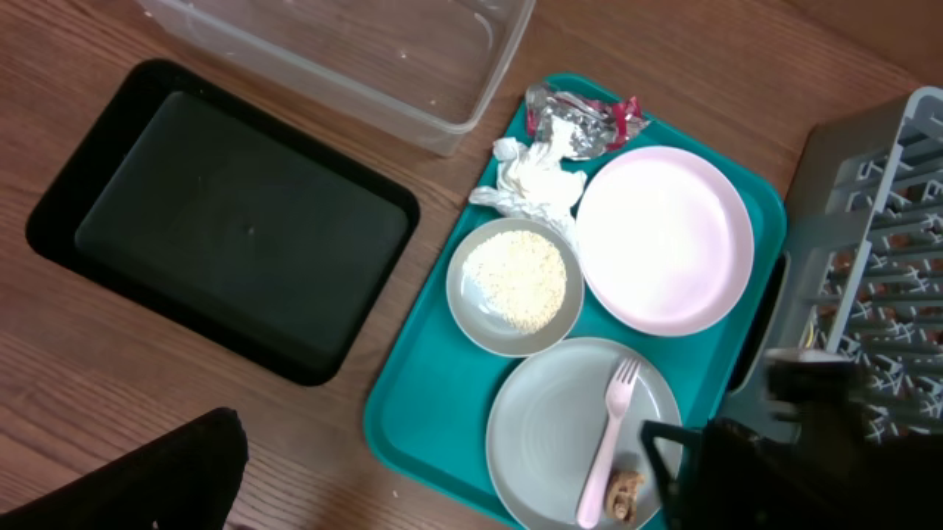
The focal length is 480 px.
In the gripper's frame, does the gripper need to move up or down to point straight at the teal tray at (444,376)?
down

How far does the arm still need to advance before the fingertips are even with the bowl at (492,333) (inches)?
11.6

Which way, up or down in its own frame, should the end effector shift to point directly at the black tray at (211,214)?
down

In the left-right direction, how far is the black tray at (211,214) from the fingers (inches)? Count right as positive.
-9.2

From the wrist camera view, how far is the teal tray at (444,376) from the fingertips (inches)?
13.9

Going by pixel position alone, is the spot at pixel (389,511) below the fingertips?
yes

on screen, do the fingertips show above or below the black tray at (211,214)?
below

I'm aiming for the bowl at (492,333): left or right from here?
right

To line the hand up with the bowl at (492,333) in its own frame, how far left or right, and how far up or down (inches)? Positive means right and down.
[0.7, 6.9]

